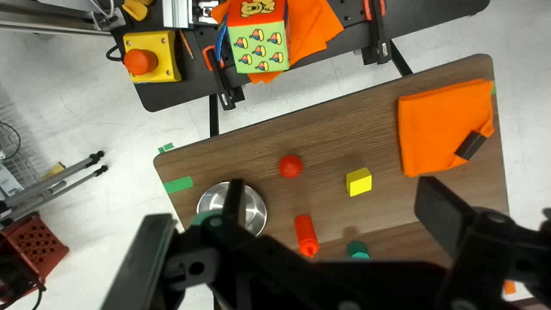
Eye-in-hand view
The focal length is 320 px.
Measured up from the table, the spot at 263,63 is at 0.092 m.
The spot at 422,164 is 0.015 m above the table.
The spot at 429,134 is 0.016 m above the table.
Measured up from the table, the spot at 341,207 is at 0.000 m.
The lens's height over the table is 0.565 m.
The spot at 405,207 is 0.000 m above the table.
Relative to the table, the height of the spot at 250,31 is 0.120 m.
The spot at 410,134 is 0.017 m above the table.
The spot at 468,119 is 0.017 m above the table.
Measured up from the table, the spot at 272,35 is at 0.117 m.
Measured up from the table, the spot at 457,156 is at 0.016 m.
